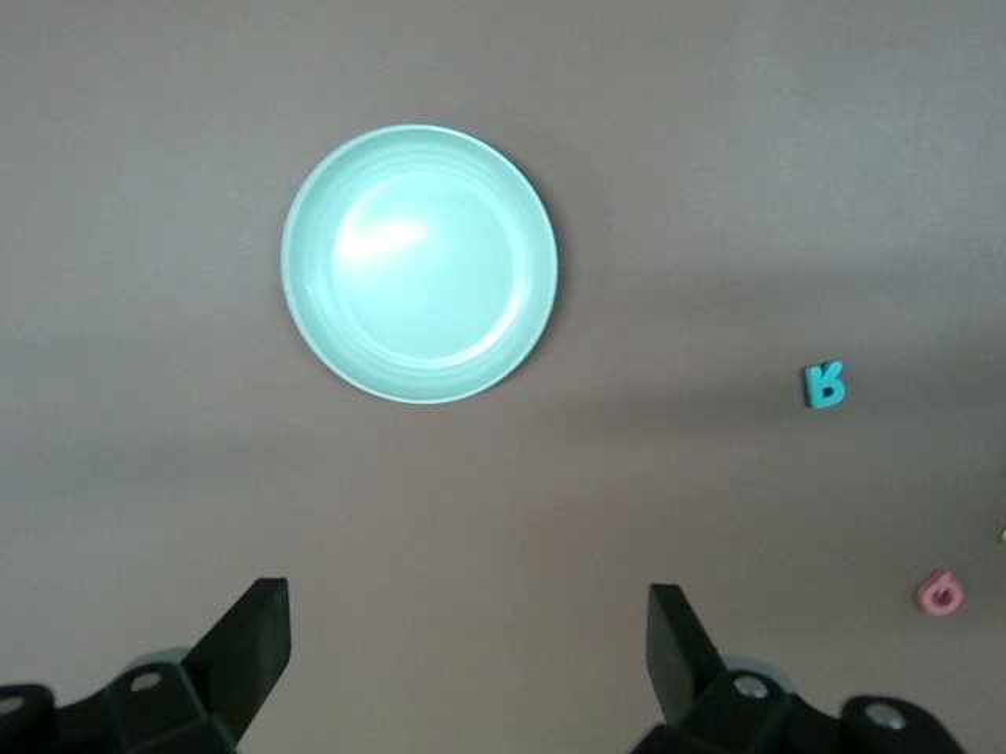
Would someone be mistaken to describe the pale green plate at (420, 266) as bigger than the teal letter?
no
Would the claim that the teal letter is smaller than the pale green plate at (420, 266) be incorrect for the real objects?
no
